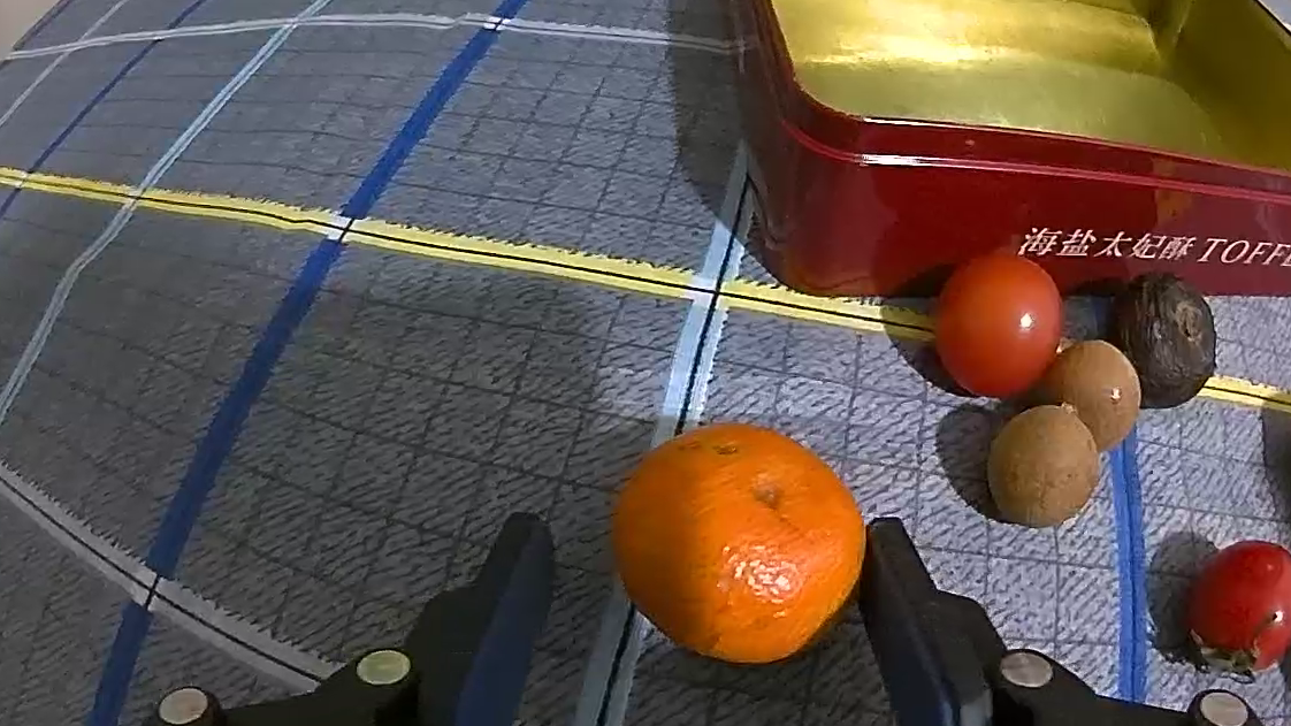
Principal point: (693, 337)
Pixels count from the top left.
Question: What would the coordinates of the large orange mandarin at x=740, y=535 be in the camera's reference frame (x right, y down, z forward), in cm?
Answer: [0.5, 2.8, 10.0]

